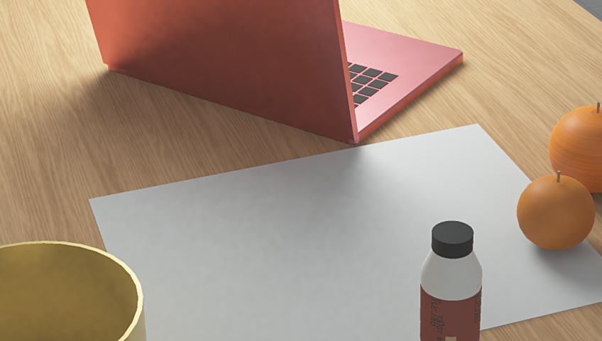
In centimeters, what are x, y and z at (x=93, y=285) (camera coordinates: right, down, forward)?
(-15.5, 8.6, 98.2)

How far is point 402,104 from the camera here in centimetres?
132.6

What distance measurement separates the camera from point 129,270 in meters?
0.941

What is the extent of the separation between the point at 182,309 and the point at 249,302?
0.054 meters

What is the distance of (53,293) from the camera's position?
0.997m

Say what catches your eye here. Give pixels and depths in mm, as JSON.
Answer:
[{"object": "bottle", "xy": [451, 285], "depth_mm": 940}]

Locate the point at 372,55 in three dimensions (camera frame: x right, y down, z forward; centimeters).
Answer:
(7.7, -12.4, 141.4)

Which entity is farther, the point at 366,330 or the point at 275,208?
the point at 275,208

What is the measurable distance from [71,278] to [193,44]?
394 millimetres

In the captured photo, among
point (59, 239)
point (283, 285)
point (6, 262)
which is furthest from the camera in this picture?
point (59, 239)

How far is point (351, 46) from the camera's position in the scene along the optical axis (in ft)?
4.705

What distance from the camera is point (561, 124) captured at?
116.8 centimetres

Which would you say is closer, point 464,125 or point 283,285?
point 283,285

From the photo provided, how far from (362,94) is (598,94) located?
0.242m

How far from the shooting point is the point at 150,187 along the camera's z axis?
1.218m

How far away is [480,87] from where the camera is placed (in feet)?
4.494

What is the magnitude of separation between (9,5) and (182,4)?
39.2 centimetres

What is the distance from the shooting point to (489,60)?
1.423 m
